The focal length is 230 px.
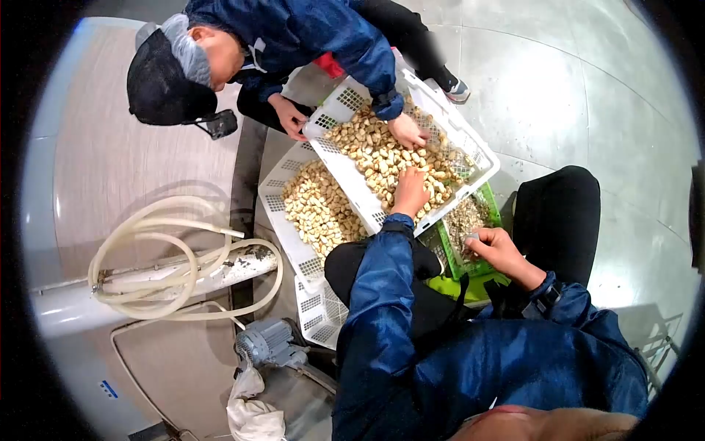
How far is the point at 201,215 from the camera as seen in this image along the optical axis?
1100 mm

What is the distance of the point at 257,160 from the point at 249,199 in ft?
0.88

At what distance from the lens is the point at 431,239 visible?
0.87 m

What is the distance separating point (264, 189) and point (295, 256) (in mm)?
319

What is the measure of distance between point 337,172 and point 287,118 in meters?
0.23

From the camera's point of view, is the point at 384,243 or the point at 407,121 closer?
the point at 384,243

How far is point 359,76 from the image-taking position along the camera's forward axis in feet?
1.51

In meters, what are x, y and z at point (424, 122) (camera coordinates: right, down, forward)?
(0.191, -0.306, 0.658)

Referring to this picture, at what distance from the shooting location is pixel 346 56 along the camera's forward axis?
1.315 feet

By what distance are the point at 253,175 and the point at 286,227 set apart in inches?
28.60

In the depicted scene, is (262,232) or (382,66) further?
(262,232)

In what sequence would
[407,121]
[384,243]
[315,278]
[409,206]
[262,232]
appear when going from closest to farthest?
[384,243], [409,206], [407,121], [315,278], [262,232]

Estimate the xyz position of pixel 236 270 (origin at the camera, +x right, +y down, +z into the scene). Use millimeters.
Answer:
(-632, 261, 955)

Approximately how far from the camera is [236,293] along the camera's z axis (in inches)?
59.61

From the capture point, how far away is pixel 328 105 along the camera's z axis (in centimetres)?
64.5

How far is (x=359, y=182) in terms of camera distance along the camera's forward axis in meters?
0.68

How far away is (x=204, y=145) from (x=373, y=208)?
3.631 ft

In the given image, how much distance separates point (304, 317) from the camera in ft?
3.35

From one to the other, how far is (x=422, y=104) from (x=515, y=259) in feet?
1.77

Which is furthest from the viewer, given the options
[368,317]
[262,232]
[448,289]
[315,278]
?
[262,232]

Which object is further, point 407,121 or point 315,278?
point 315,278

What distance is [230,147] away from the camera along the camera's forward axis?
1.19m

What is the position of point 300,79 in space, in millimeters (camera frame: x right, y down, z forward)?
(-384, -828, 1120)
